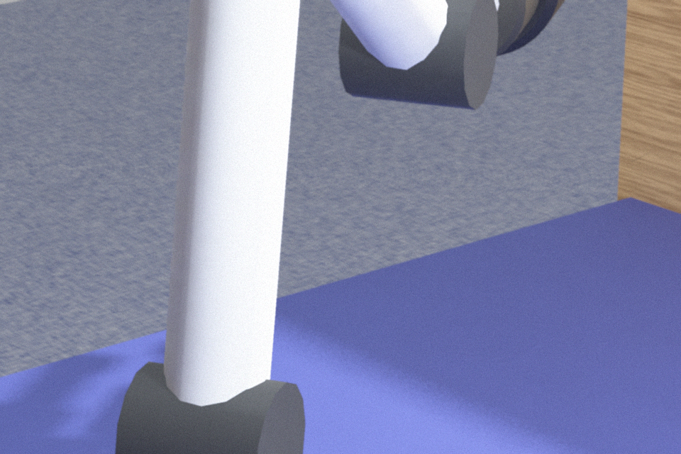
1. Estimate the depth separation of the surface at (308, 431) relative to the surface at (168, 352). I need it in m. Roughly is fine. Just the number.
0.3
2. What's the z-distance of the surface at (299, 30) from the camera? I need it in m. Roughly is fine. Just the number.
5.8
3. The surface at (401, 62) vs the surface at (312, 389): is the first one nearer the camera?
yes
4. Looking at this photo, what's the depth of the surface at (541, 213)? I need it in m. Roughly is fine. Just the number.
4.5
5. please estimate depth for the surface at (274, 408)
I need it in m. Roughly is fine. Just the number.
0.9
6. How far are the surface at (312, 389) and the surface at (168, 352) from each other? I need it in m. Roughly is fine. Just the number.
0.4
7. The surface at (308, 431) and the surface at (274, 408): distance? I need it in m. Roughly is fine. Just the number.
0.3
